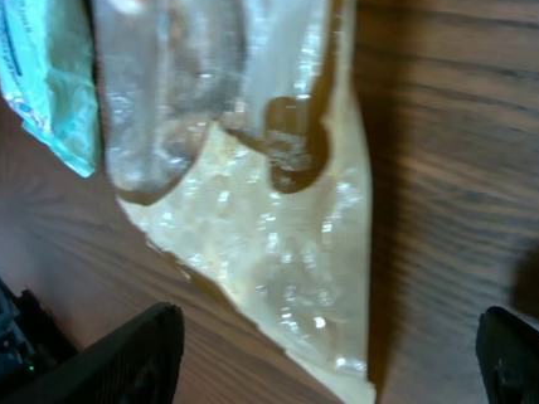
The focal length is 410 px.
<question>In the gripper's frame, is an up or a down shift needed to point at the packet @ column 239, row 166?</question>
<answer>Move the gripper up.</answer>
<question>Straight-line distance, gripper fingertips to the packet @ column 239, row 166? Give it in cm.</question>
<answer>About 4.9 centimeters from the packet @ column 239, row 166.</answer>
